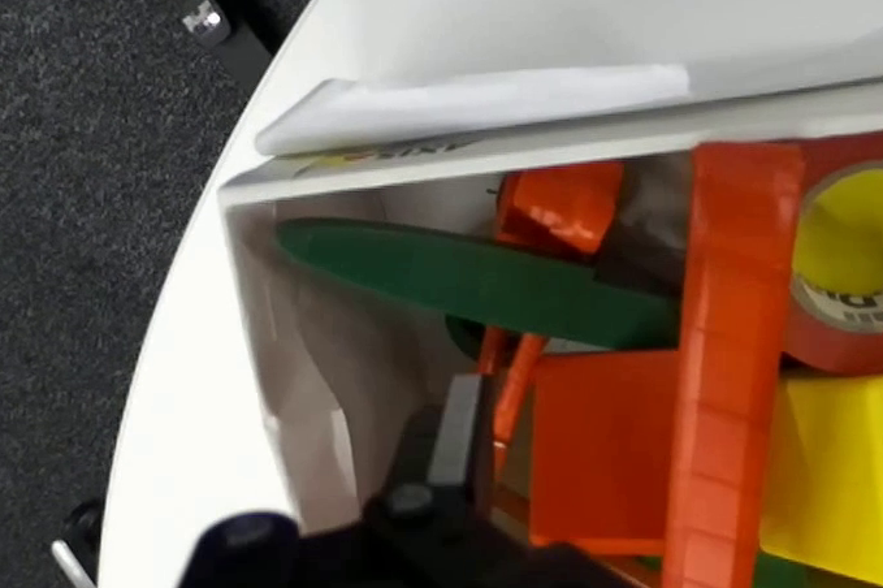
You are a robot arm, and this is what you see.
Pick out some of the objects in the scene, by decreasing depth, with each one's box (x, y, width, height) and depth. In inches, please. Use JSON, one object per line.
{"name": "red block", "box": [529, 350, 149, 207], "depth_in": 9.0}
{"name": "green plastic stick", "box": [276, 217, 404, 132], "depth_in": 8.3}

